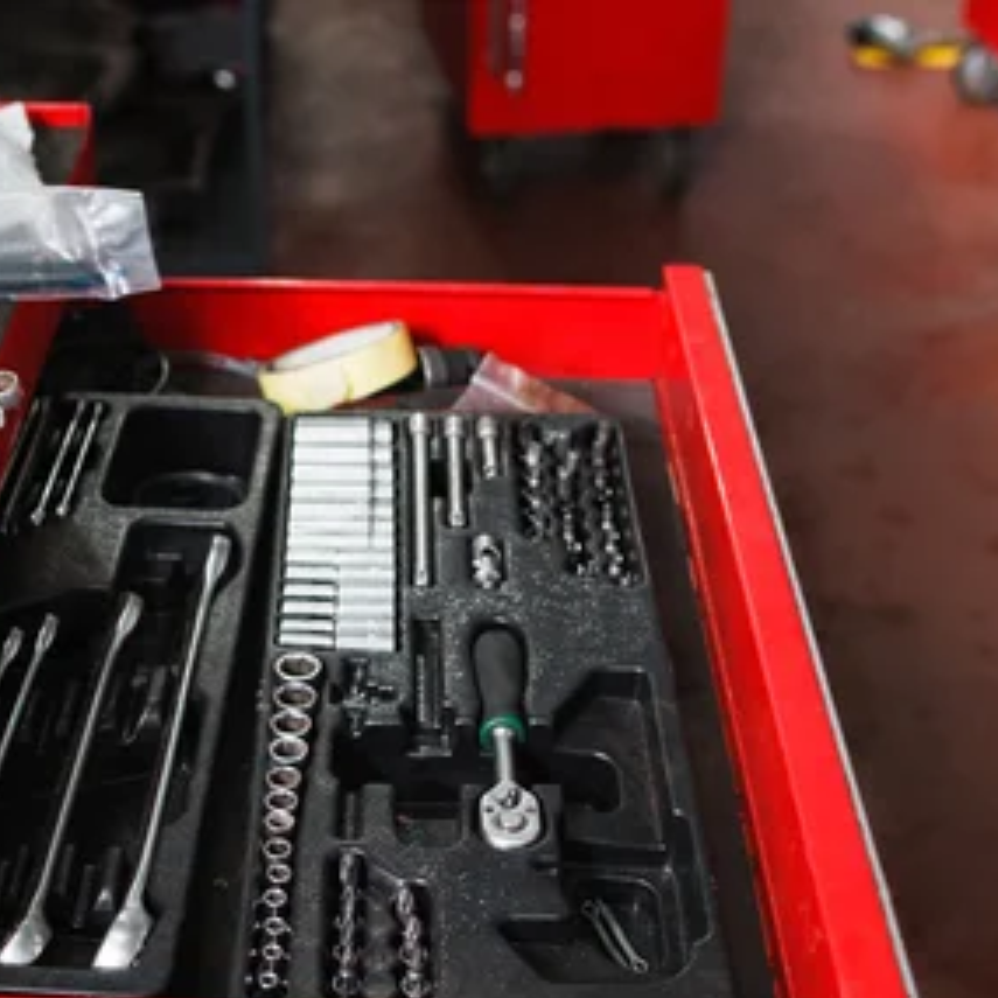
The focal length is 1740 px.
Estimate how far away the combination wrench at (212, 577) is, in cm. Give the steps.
Edge pixels: (231, 537), (113, 972)
Physical size across the view ≈ 26.9 cm
Size in pixels = √((231 - 113)² + (972 - 537)²) = 451 px
Distance = focal length · physical size / size in pixels = 1740 · 26.9 / 451 = 103.8 cm
